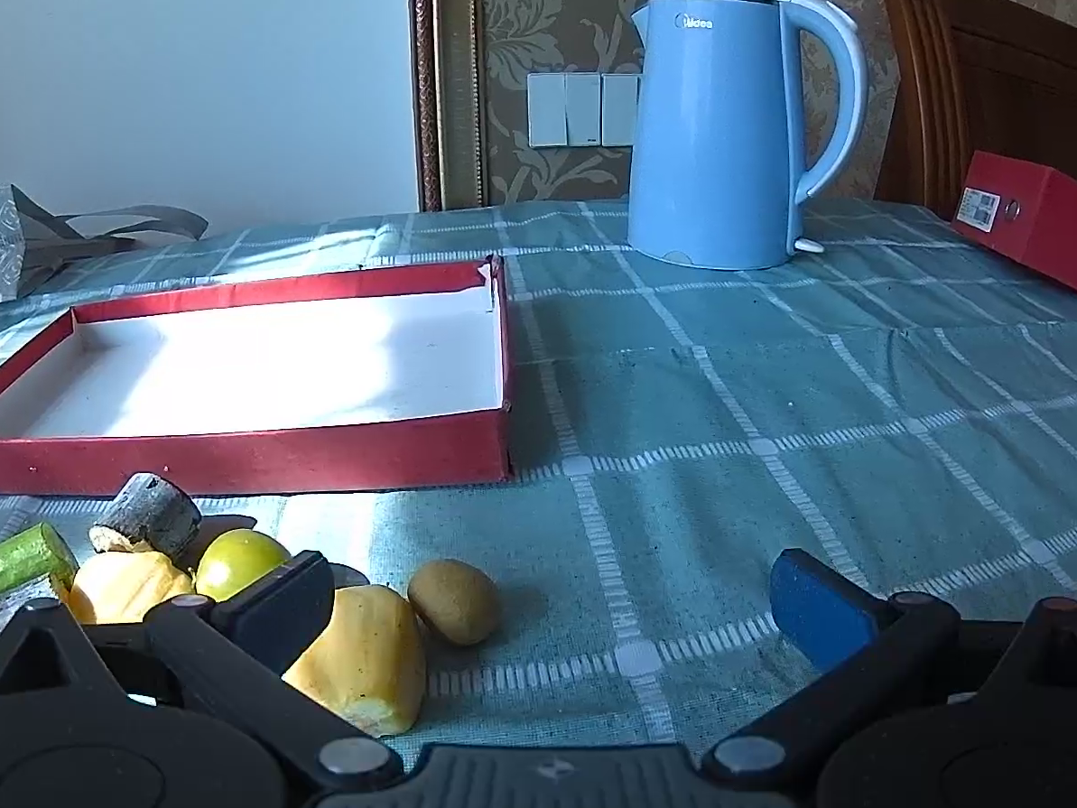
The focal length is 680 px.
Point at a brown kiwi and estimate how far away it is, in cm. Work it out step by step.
Location: (454, 601)
Edges: (421, 564), (492, 635)
Size in pixels = sqrt((492 - 421)^2 + (635 - 564)^2) = 100 px
Physical size: about 3.1 cm
Depth = focal length * physical size / size in pixels = 680 * 3.1 / 100 = 21.1 cm
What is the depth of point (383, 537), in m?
0.252
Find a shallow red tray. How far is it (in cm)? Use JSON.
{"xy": [226, 449], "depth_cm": 25.2}
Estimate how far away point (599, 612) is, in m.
0.218
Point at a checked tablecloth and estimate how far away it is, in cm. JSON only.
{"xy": [741, 371], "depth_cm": 37.2}
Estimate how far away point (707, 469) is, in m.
0.290
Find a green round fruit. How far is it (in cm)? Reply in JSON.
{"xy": [239, 561], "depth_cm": 19.6}
